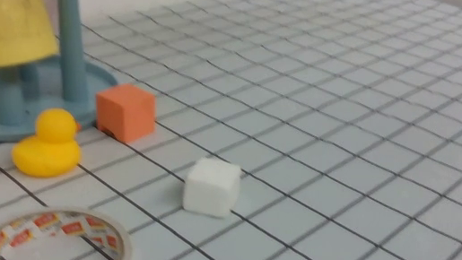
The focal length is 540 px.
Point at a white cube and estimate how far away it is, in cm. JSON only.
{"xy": [213, 182], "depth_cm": 38.6}
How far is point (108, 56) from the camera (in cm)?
67.5
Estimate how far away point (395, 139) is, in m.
0.534
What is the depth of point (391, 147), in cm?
52.0
